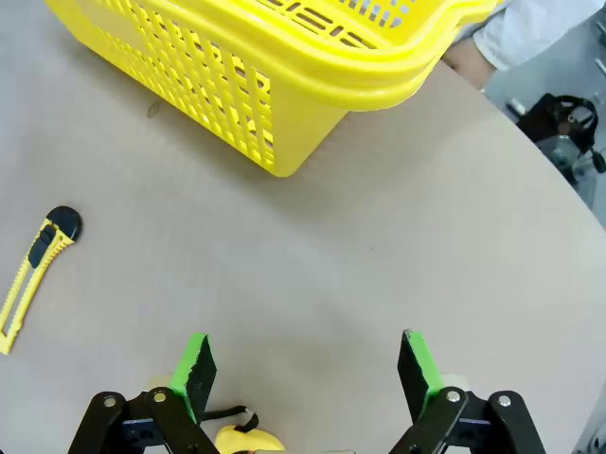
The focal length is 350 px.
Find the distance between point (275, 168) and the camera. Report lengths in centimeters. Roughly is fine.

Approximately 25 centimeters.

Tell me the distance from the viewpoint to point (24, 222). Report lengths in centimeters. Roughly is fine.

Approximately 26 centimeters.

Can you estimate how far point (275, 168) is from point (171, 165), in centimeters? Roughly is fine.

Approximately 9 centimeters.

